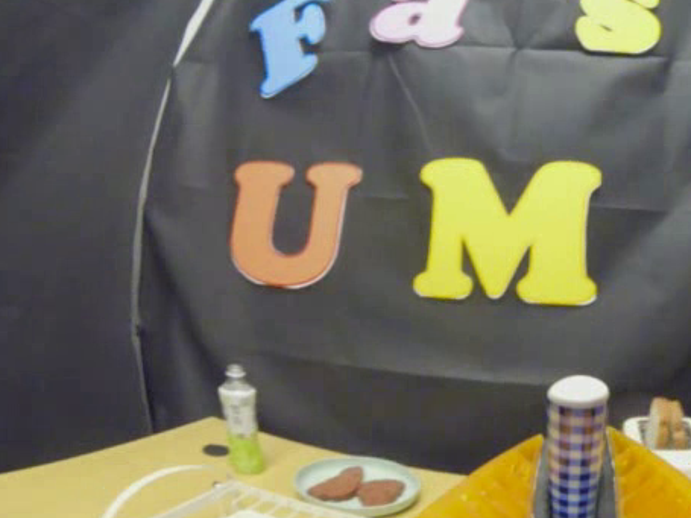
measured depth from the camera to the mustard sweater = can't see any mustard sweater
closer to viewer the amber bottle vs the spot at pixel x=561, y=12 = amber bottle not visible
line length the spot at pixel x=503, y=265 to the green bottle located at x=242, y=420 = 22.3 inches
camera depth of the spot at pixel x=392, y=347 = 36.9 inches
